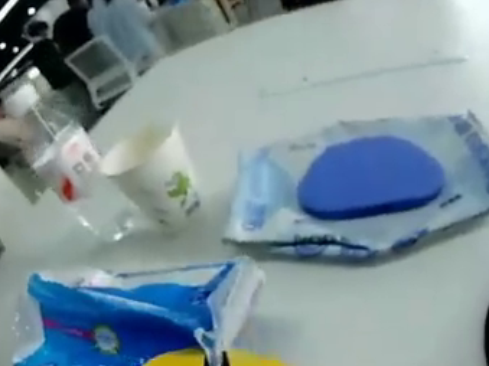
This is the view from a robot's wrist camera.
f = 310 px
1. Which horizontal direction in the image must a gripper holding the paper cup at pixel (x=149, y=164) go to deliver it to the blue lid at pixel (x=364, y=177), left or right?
Right
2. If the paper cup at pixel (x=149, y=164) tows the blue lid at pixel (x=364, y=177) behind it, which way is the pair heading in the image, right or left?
Left
